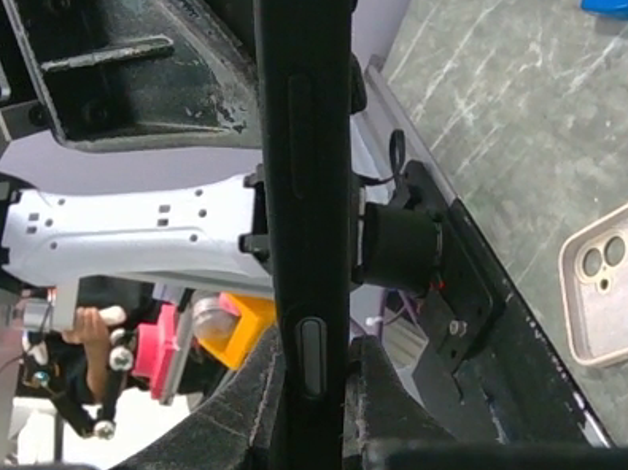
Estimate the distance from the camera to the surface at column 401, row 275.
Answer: roughly 51.1cm
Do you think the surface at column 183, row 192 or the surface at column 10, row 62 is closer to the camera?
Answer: the surface at column 10, row 62
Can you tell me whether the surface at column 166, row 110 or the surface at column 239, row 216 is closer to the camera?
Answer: the surface at column 166, row 110
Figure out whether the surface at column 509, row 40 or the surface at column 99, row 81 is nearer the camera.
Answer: the surface at column 99, row 81
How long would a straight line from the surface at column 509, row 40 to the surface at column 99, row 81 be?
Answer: roughly 38.7cm
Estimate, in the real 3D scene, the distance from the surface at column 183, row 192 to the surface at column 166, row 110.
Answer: roughly 31.9cm
